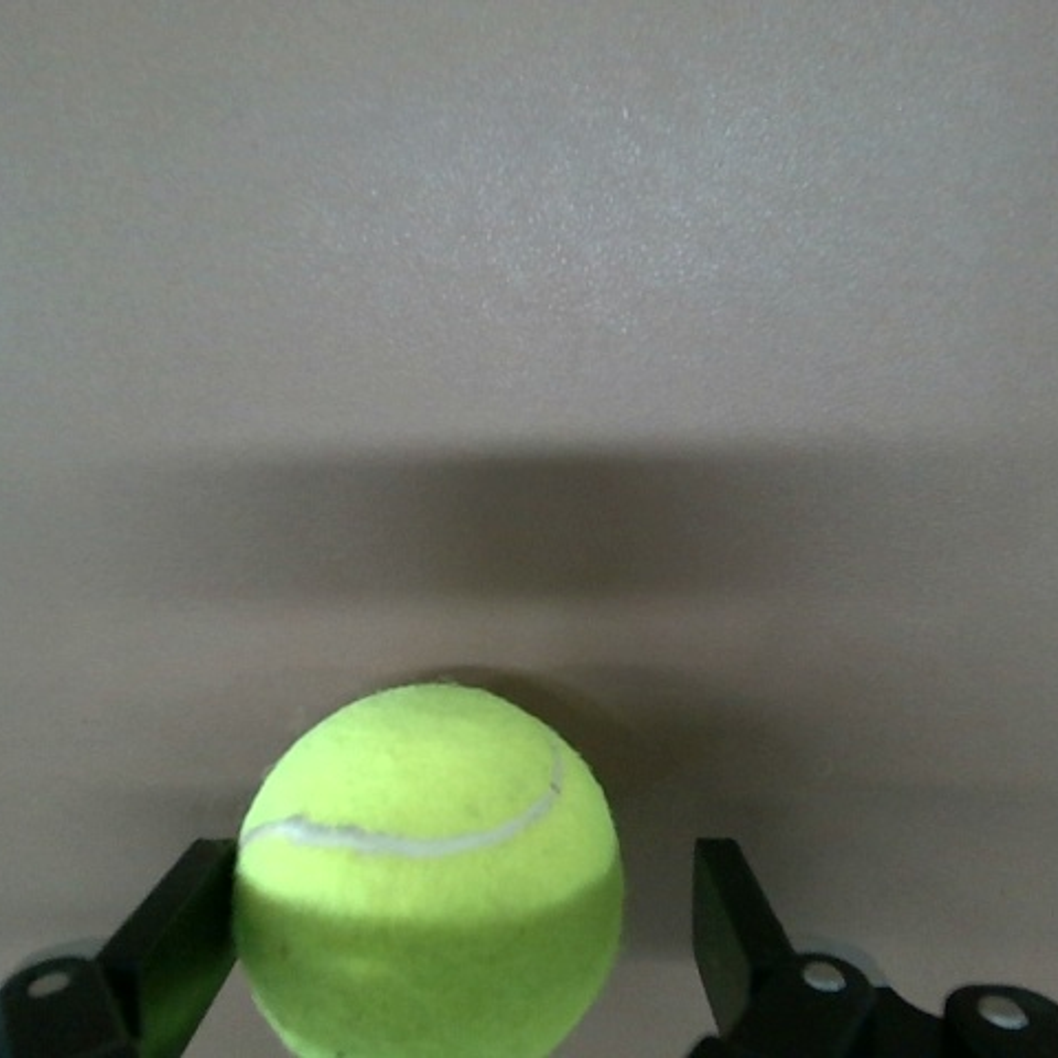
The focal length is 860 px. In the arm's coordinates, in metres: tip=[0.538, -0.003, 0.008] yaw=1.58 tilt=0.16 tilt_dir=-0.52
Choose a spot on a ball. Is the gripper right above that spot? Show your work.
Ball: pixel (430, 871)
Spot straight below the gripper: (466, 861)
Error right in the image ~ 0.000 m
Error up in the image ~ 0.023 m
Image right, in the arm's axes = (cos(yaw), sin(yaw)) = (cos(1.58), sin(1.58)) = (-0.009, 1.000)
Image up, in the arm's axes = (-sin(yaw), cos(yaw)) = (-1.000, -0.009)
Move = error right * image right + error up * image up = 0.000 * (-0.009, 1.000) + 0.023 * (-1.000, -0.009) = (-0.023, 0.000) m
Goal = tip + move = (0.538, -0.003) + (-0.023, 0.000) = (0.515, -0.003) m
Length of the move = sqrt((-0.023)**2 + 0.000**2) = 0.023 m
Lined up (within 0.02 m)? 0.023 >= 0.02, so no
